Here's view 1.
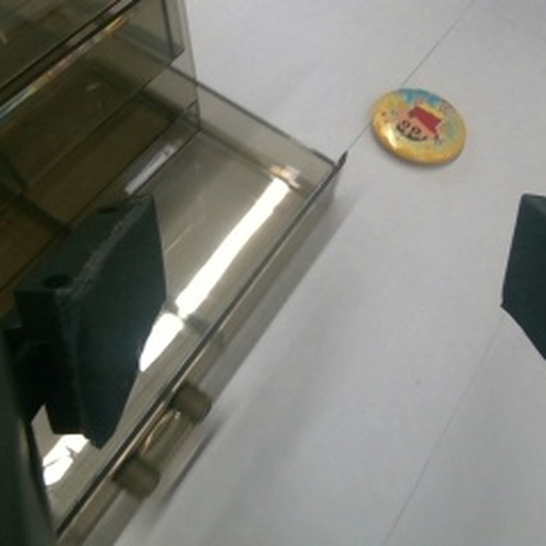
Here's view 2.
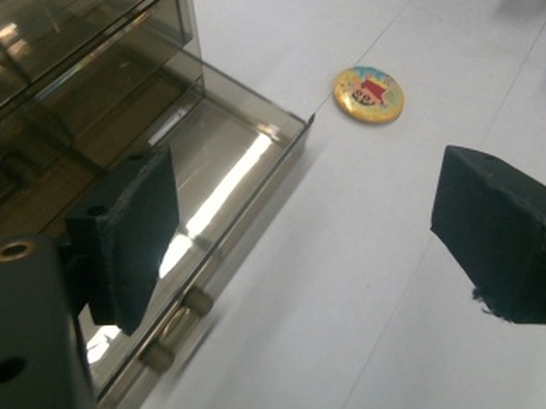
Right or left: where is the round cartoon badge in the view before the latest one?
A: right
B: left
A
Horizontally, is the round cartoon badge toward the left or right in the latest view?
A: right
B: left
A
